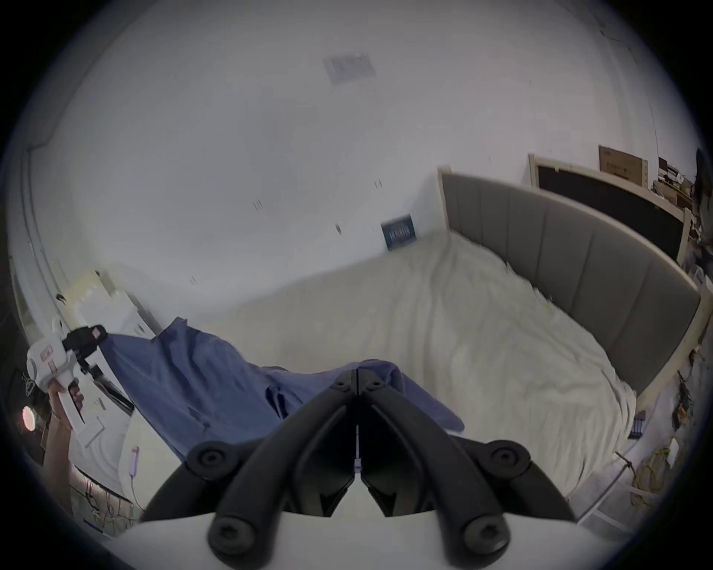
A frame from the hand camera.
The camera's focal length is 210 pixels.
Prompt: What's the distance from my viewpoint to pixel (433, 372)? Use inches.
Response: 18.5 inches.

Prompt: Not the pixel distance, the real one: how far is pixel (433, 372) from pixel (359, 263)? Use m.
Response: 0.733 meters.

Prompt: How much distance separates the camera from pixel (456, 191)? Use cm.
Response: 84.1 centimeters.

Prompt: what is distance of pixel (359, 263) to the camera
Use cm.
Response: 110.2 centimeters.

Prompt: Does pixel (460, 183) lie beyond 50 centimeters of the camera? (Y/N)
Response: Y.

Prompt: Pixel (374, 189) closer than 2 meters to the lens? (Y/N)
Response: Y.

